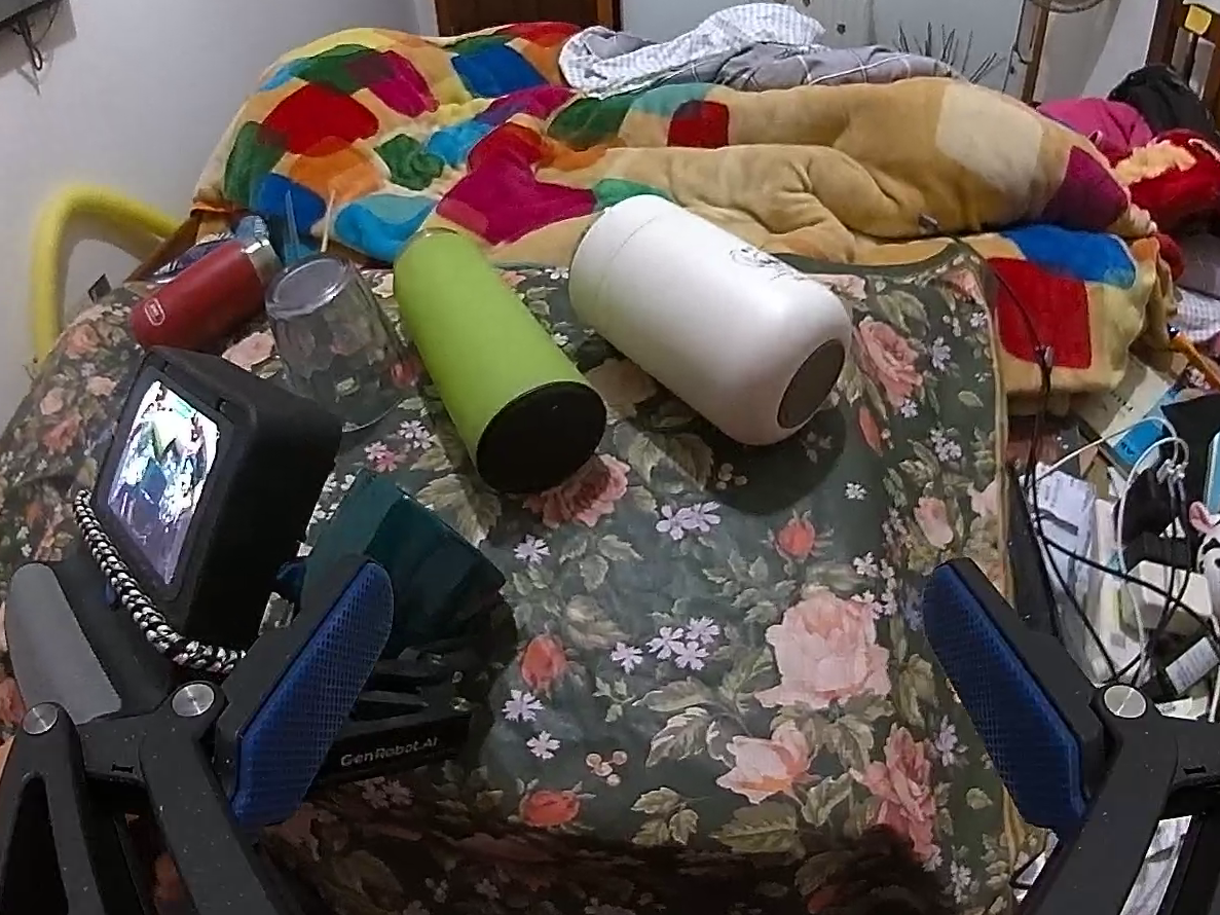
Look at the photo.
Seen from the camera, does reaching the red bottle located at (217, 290) from its right put the hand between the white bottle located at (742, 336) and the red bottle located at (217, 290)?
A) yes
B) no
Answer: A
Would the red bottle located at (217, 290) be in the half of this photo touching the neighbouring image if the neighbour went on the left?
A) no
B) yes
Answer: B
